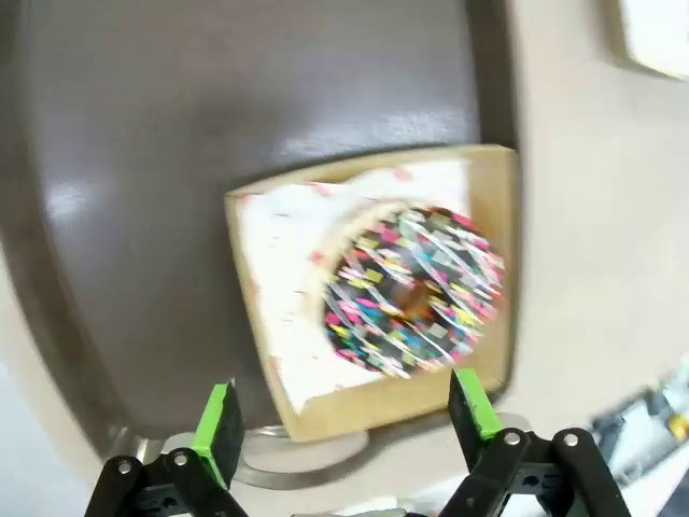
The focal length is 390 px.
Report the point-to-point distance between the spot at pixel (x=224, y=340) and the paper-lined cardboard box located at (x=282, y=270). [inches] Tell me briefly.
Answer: roughly 2.8 inches
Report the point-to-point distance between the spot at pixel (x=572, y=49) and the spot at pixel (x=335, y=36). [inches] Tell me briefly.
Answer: roughly 6.1 inches
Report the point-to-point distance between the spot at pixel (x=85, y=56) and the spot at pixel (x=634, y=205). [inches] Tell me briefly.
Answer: roughly 15.0 inches
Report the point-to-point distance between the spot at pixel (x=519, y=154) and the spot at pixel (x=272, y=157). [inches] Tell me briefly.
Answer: roughly 5.1 inches
